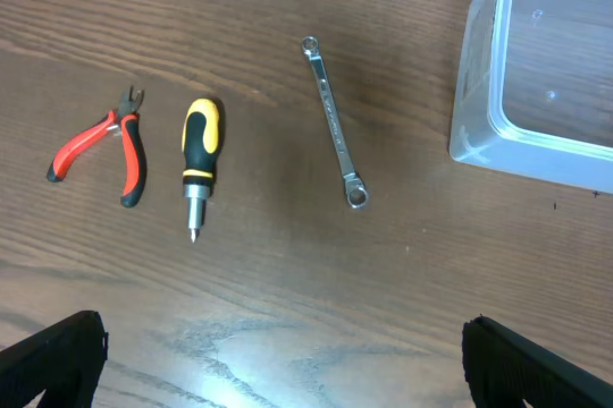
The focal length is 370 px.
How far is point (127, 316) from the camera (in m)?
0.31
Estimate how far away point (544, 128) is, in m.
0.33
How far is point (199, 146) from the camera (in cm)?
30.2
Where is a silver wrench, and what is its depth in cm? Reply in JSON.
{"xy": [357, 194], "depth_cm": 32.0}
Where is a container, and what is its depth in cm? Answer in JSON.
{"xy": [548, 122], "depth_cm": 32.8}
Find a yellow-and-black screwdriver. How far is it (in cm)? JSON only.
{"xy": [200, 135], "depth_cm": 30.3}
